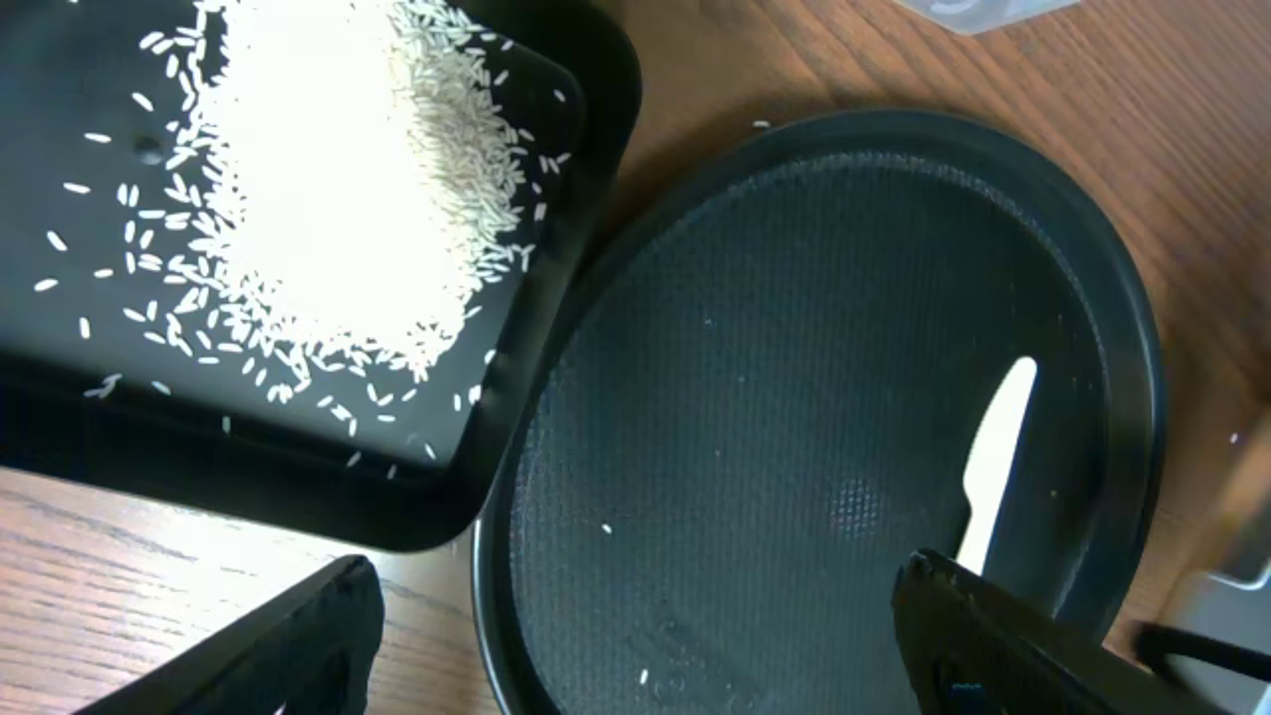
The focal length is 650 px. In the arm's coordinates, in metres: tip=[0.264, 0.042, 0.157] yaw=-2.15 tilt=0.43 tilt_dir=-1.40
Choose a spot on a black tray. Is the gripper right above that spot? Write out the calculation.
Black tray: at (140, 443)
Where the gripper would land: (504, 375)
Error right in the image ≈ -0.119 m
Error up in the image ≈ -0.015 m
Image right, in the arm's axes = (cos(yaw), sin(yaw)) = (cos(-2.15), sin(-2.15)) = (-0.547, -0.837)
Image up, in the arm's axes = (-sin(yaw), cos(yaw)) = (0.837, -0.547)
Move = error right · image right + error up · image up = -0.119 · (-0.547, -0.837) + (-0.015) · (0.837, -0.547) = (0.053, 0.108) m
New position = tip + move = (0.264, 0.042) + (0.053, 0.108) = (0.317, 0.150) m
Distance to move = √(0.053² + 0.108²) = 0.120 m
Lined up (within 0.02 m)? 0.120 ≥ 0.02, so no
